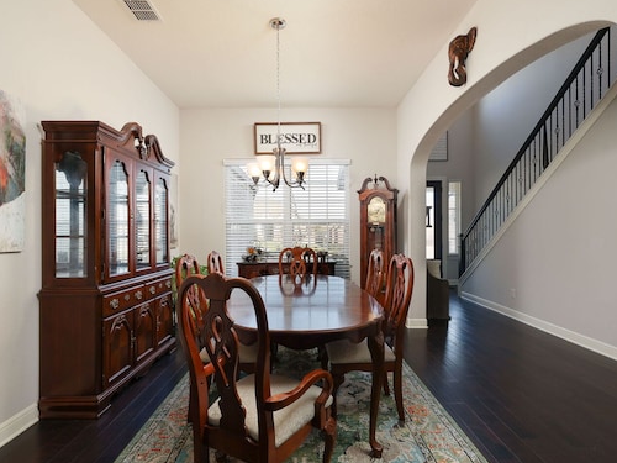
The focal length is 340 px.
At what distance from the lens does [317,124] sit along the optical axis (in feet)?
16.8

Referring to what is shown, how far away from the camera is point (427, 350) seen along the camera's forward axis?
3594 mm

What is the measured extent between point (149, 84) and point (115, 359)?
127 inches

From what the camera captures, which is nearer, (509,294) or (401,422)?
(401,422)

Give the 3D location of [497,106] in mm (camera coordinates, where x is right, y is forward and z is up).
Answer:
(3691, 6642, 2426)

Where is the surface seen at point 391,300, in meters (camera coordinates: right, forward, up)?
(0.59, 2.39, -0.49)

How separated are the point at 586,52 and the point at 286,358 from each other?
498cm

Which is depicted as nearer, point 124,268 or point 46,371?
point 46,371

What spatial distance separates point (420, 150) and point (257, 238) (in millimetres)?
2641

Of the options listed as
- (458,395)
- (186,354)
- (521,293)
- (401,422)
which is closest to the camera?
(186,354)

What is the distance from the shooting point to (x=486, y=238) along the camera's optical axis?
614 centimetres

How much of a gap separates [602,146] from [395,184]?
2.38 meters

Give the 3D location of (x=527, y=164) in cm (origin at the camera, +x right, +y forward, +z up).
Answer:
(334, 519, 101)

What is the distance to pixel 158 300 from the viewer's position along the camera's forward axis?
330 cm

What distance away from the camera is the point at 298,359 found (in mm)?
3254

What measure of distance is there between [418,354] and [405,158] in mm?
2641

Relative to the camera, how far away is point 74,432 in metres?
2.15

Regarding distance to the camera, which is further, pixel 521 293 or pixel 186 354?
pixel 521 293

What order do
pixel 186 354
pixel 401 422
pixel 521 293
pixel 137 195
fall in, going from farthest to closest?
pixel 521 293 > pixel 137 195 > pixel 401 422 > pixel 186 354

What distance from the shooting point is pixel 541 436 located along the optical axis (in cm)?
205

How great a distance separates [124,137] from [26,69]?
27.7 inches

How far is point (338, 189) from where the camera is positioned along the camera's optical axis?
521 cm

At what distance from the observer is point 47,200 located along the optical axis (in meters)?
2.38
